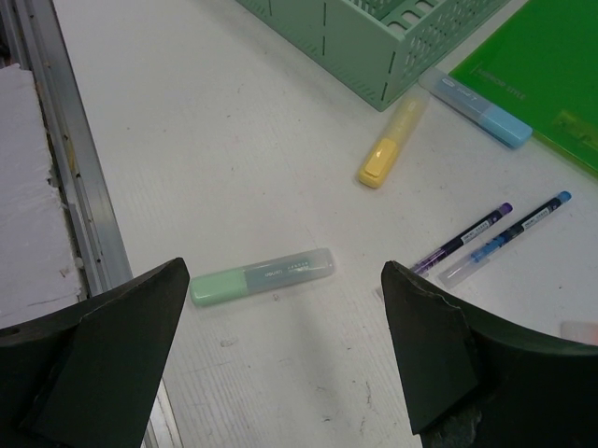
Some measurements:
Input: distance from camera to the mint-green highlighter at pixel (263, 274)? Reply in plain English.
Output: The estimated depth of the mint-green highlighter at pixel (263, 274) from the camera is 30.0 centimeters.
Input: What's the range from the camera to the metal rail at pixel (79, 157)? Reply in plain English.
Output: Judging by eye, the metal rail at pixel (79, 157) is 36.6 centimeters from the camera.
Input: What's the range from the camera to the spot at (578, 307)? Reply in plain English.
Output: The estimated depth of the spot at (578, 307) from the camera is 29.3 centimeters.
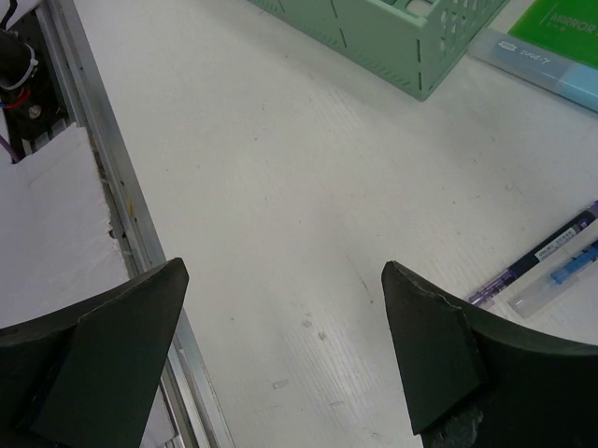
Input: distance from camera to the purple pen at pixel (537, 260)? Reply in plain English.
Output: The estimated depth of the purple pen at pixel (537, 260) from the camera is 24.7 centimeters.
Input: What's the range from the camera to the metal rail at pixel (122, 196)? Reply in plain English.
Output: Judging by eye, the metal rail at pixel (122, 196) is 39.7 centimeters from the camera.
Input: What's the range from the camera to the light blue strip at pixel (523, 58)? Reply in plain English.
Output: The estimated depth of the light blue strip at pixel (523, 58) from the camera is 27.0 centimeters.
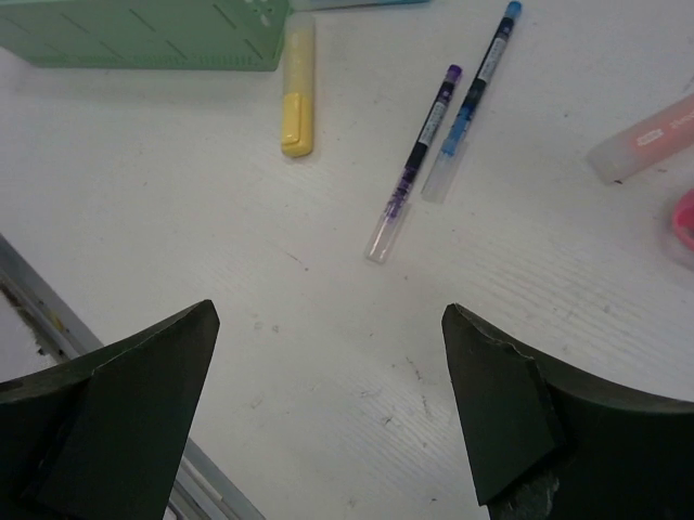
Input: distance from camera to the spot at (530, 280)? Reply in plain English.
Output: The estimated depth of the spot at (530, 280) from the camera is 25.0 centimeters.
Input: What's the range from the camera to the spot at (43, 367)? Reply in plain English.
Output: Judging by eye, the spot at (43, 367) is 38.1 centimeters from the camera.
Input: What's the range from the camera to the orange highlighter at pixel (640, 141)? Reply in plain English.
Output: The estimated depth of the orange highlighter at pixel (640, 141) from the camera is 22.9 centimeters.
